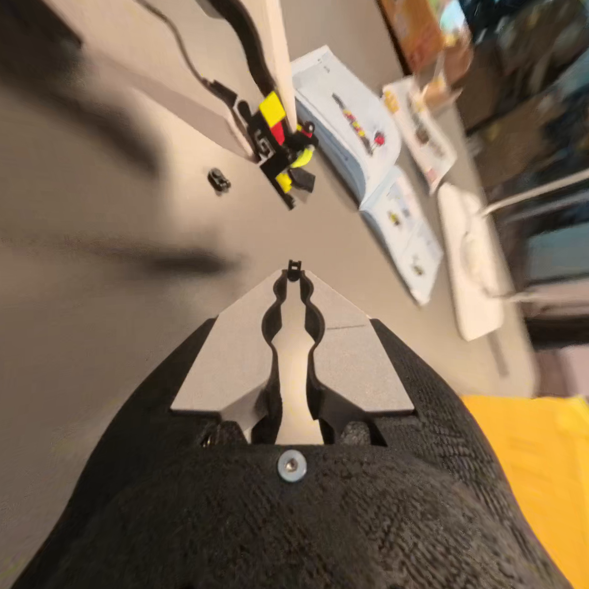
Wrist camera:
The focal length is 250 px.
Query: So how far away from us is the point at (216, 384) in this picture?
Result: 2.8 in
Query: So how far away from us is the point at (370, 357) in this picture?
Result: 3.1 in
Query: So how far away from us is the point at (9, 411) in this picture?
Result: 3.7 in
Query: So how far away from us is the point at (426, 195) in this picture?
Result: 13.1 in
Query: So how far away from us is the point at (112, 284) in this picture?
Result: 4.6 in
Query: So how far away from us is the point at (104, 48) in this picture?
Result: 2.9 in
